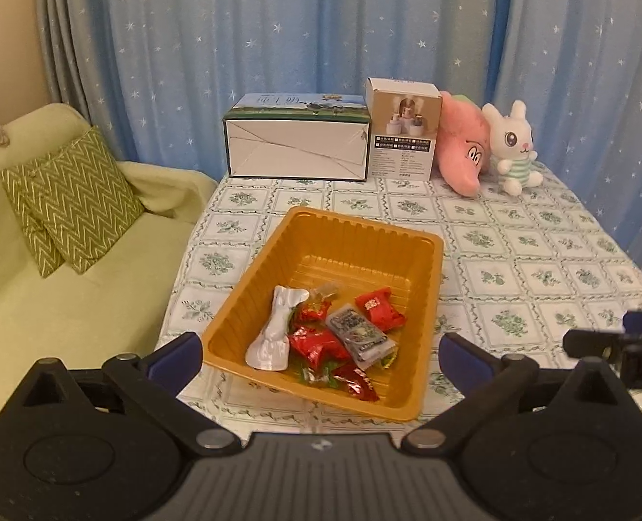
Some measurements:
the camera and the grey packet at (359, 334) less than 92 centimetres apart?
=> Yes
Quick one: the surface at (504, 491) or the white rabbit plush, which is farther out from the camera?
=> The white rabbit plush
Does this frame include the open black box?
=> No
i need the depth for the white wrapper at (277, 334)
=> 38.9 centimetres
